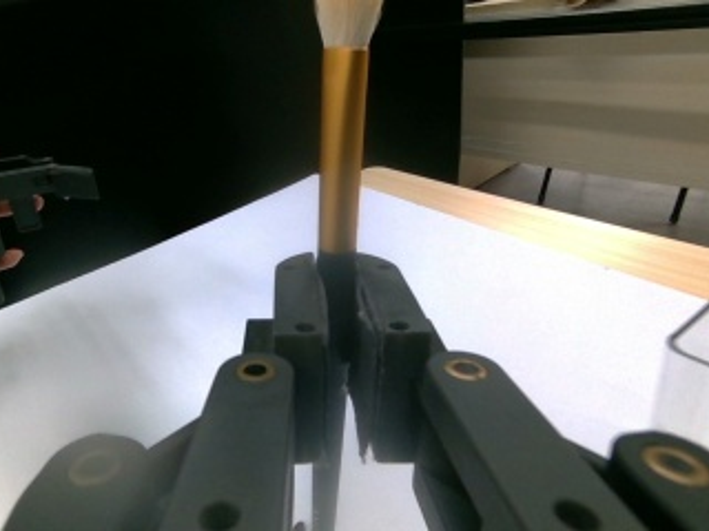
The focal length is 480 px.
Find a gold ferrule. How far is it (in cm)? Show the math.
Position in the image: (342, 60)
Edges: (339, 251), (345, 50)
Span in the image = sqrt((345 - 339)^2 + (251 - 50)^2) = 201 px
Actual span ≈ 3.1 cm
Distance = focal length * actual span / span in the image = 480 * 3.1 / 201 = 7.4 cm
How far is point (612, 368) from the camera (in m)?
0.289
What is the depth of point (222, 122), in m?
1.123
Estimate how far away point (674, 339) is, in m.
0.172
